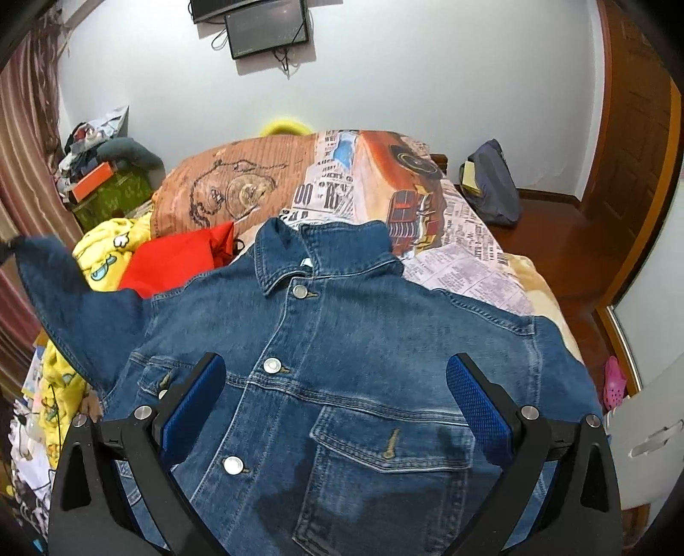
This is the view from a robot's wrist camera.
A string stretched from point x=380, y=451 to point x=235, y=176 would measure 63.8 cm.
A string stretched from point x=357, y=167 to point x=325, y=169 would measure 7.1 cm.
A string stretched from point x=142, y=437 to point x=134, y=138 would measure 197.7 cm.
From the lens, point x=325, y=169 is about 53.2 cm away.
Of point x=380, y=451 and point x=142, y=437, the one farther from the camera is point x=380, y=451.
